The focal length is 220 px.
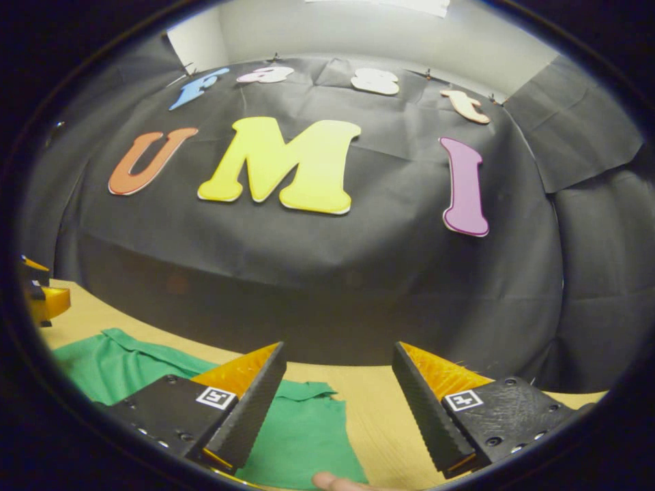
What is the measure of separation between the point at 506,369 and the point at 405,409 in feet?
1.322

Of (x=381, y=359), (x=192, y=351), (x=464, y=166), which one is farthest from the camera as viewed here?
(x=464, y=166)

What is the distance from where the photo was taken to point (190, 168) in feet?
1.429

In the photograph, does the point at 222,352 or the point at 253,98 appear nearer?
the point at 222,352

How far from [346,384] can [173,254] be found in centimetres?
43.8

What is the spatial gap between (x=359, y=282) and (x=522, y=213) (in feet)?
1.932

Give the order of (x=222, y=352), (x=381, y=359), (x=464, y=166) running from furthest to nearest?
(x=464, y=166) > (x=381, y=359) > (x=222, y=352)

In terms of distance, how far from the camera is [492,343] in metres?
0.385

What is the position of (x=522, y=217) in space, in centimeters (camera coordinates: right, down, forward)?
(59.6, -10.5, 46.6)

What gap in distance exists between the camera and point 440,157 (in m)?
0.487

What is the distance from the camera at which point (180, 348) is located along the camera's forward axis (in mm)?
310

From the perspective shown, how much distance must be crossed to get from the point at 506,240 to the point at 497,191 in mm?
169

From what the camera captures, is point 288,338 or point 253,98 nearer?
point 288,338

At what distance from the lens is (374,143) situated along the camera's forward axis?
19.54 inches

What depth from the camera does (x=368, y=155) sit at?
1.574 ft

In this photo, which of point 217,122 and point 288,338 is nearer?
point 288,338

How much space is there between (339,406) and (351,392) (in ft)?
0.205

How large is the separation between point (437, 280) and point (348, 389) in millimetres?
309

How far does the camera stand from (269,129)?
19.30 inches

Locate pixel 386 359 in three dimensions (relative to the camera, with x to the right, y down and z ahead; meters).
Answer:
(0.126, 0.283, 0.406)

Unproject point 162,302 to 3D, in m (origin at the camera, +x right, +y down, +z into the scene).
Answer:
(-0.355, 0.132, 0.350)

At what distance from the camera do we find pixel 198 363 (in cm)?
27.5

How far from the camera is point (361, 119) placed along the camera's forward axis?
20.95 inches
